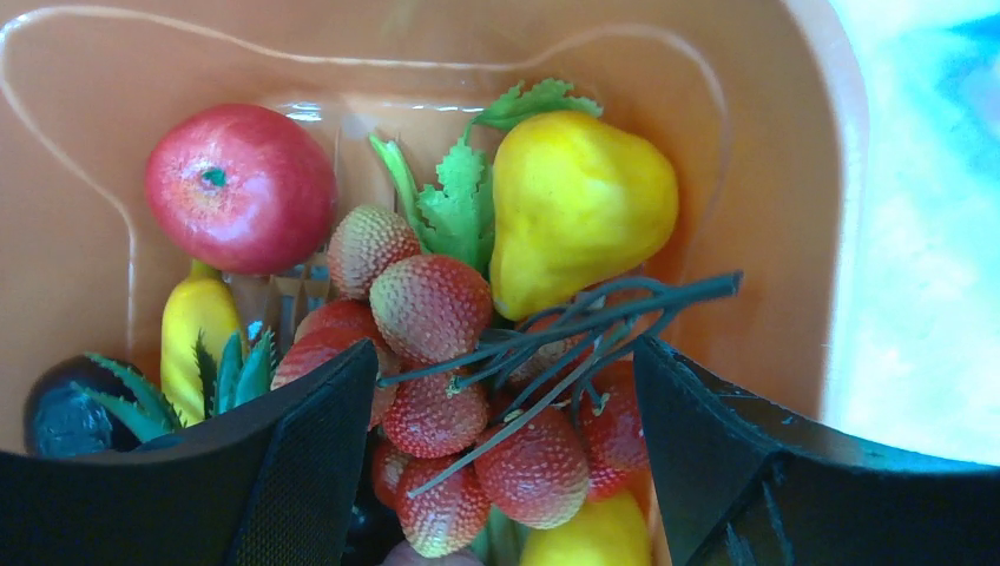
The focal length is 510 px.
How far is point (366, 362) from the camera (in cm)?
13.5
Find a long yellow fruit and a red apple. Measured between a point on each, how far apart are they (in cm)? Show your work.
Long yellow fruit: at (199, 311), depth ≈ 21.6 cm
Red apple: at (241, 183), depth ≈ 20.1 cm
Gap in the image plane ≈ 5.8 cm
Depth gap = 21.6 - 20.1 = 1.5 cm
Total distance = √(gap in the image plane² + depth gap²) = √(5.8² + 1.5²) = 6.0 cm
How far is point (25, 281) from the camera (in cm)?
18.9
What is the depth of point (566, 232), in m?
0.18
